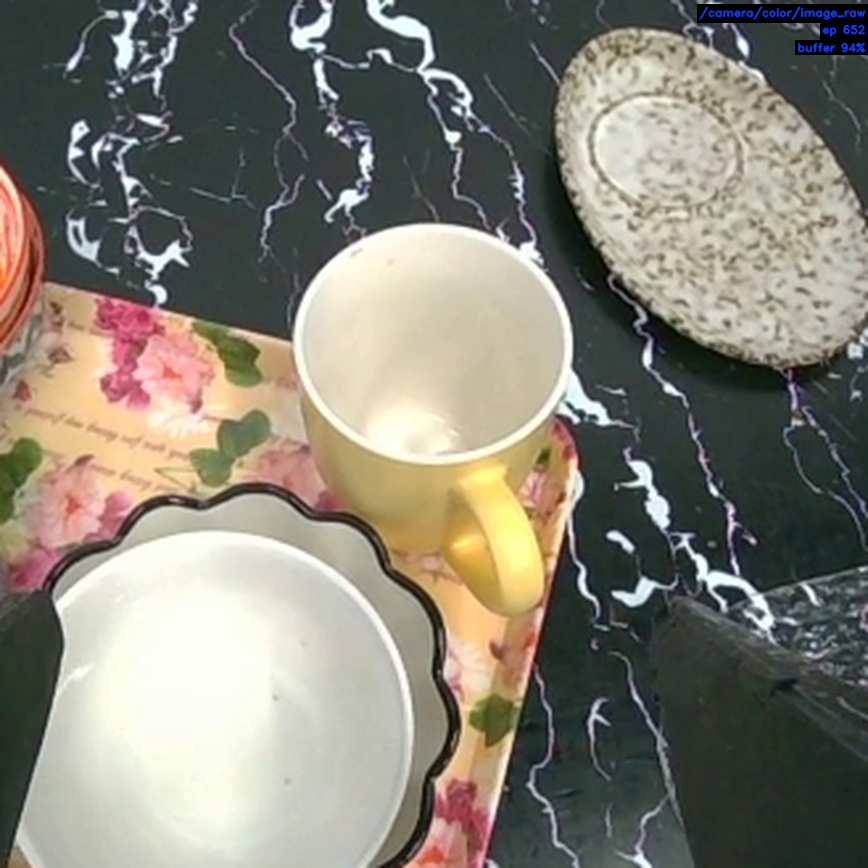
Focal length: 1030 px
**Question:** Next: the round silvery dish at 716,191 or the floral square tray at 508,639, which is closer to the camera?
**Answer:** The floral square tray.

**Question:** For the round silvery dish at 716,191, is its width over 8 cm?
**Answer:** Yes.

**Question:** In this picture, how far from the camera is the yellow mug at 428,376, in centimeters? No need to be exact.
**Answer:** 36 cm.

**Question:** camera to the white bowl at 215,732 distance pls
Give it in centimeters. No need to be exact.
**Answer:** 34 cm.

